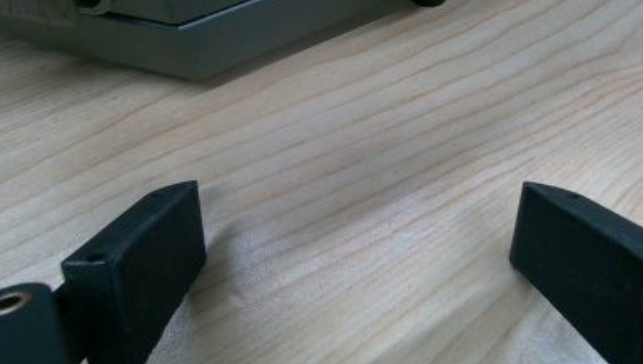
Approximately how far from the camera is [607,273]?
0.227 ft

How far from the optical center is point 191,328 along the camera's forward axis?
95 mm

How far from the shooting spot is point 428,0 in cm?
20.0

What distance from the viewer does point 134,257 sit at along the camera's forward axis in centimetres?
6.7

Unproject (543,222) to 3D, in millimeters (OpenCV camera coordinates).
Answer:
(52, 10, 85)

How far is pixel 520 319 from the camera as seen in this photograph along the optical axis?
0.116m

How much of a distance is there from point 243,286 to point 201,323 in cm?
1.7

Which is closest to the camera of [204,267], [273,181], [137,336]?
[137,336]

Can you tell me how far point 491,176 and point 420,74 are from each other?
6.2cm

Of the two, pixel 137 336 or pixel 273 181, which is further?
pixel 273 181

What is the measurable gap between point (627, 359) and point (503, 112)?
11.7cm

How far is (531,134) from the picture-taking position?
157 millimetres

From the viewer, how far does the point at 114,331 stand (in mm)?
65

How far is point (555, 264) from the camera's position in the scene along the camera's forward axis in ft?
0.270

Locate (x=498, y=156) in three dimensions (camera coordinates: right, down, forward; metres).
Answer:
(0.074, -0.011, 0.151)

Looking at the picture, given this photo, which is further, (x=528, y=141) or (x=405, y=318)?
(x=528, y=141)

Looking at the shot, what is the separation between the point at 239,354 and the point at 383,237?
0.060 m

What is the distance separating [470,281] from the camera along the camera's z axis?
0.121 m

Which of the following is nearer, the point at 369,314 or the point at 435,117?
the point at 369,314

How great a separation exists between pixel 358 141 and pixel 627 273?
3.98 inches

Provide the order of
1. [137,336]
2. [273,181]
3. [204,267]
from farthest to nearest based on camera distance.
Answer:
1. [273,181]
2. [204,267]
3. [137,336]

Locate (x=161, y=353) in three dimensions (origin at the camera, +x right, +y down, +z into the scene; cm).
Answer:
(-4.0, 4.3, 9.1)

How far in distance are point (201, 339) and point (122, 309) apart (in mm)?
41
